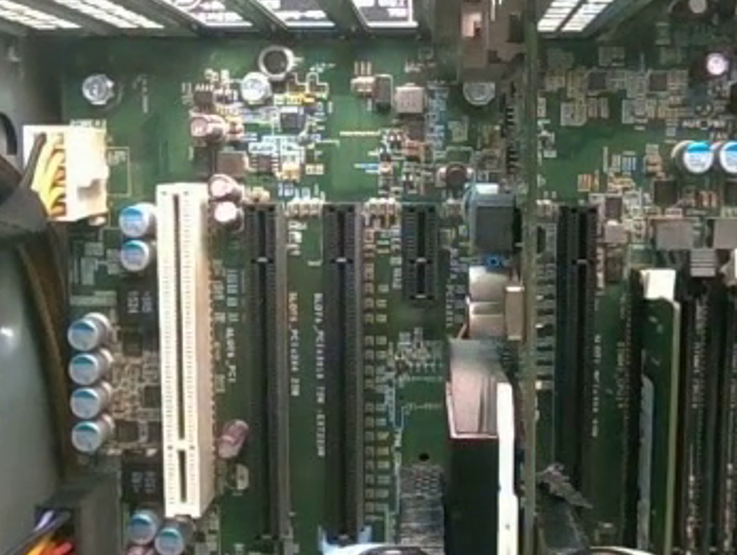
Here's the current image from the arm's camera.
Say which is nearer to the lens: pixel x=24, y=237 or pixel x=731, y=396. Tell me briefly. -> Pixel x=24, y=237 is closer.
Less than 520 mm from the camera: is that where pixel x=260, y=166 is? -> Yes.
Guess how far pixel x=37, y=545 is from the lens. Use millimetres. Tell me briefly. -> Looks like 210 mm.
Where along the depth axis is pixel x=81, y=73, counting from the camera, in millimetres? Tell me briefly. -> About 224 mm.
